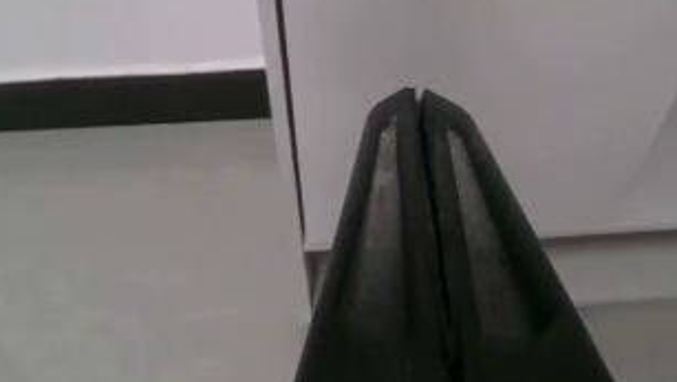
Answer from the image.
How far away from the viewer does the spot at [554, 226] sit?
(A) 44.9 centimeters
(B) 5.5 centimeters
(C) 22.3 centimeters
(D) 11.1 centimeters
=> (A) 44.9 centimeters
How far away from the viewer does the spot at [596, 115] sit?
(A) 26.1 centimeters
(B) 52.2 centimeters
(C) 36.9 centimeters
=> (C) 36.9 centimeters
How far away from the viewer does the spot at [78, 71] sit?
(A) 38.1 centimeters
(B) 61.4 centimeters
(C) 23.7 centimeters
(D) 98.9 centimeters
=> (B) 61.4 centimeters
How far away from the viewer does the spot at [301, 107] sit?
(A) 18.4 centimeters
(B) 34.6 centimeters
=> (B) 34.6 centimeters
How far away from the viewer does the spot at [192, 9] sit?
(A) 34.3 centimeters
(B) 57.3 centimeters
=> (B) 57.3 centimeters
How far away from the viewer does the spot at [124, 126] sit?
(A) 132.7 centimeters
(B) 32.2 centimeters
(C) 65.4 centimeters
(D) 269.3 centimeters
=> (C) 65.4 centimeters
